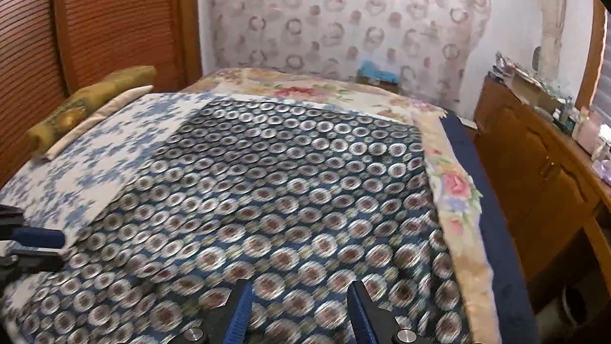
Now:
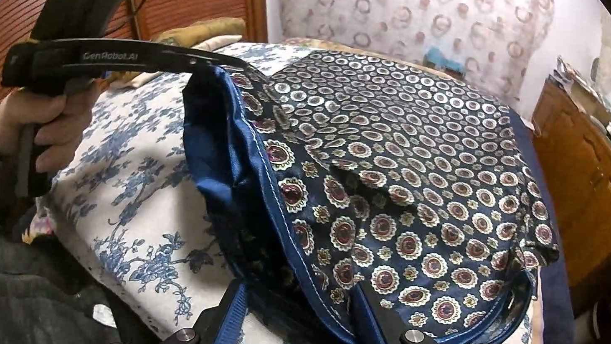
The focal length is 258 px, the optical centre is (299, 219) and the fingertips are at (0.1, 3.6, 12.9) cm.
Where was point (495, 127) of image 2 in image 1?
[404, 174]
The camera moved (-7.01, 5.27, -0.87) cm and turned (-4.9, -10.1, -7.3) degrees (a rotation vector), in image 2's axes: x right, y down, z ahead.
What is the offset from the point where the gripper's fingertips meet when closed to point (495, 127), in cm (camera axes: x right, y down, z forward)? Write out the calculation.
Same point in image 1: (404, 174)
Lens distortion: too large to triangulate
Estimated depth: about 19.4 cm
Right of the camera: about 20.1 cm
Down from the camera: about -9.4 cm
Offset = (right, down, depth) - fingertips = (20.1, -9.4, 19.4) - (0.1, 3.6, 12.9) = (20.0, -13.0, 6.5) cm
Between the fingers? no
